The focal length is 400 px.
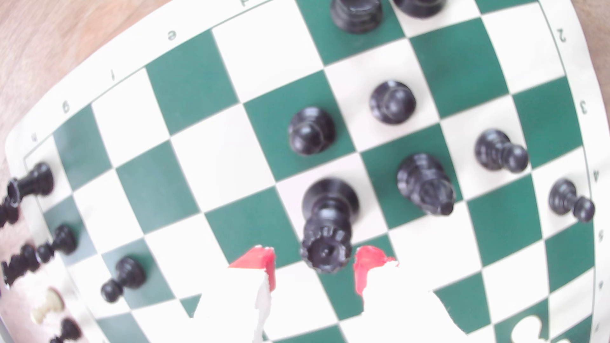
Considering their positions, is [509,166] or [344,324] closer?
[509,166]

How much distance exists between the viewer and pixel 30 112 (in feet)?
0.540

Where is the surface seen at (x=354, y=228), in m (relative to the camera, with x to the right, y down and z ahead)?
(0.015, 0.021, 0.170)

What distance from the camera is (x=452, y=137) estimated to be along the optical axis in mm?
159

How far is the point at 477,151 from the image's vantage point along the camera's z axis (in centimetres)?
15.7

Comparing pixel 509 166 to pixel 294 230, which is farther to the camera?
pixel 294 230

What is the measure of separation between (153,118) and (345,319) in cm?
13.2

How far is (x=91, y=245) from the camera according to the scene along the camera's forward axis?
0.593ft

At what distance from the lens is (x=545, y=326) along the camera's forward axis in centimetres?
17.8

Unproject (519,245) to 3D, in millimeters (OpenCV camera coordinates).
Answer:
(98, 32, 168)

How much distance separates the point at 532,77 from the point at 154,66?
172mm

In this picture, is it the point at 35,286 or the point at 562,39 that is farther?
the point at 35,286

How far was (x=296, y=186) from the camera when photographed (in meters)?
0.167

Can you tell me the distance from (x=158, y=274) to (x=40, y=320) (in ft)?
0.359

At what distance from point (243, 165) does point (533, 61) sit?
14.1cm

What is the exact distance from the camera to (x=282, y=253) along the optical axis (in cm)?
17.4

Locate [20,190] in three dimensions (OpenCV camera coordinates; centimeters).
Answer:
(-15.8, 0.6, 14.5)

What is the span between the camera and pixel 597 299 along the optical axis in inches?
6.85

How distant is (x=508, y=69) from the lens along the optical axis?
15.0 cm

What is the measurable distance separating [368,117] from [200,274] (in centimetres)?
10.8

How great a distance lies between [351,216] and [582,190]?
12.5cm
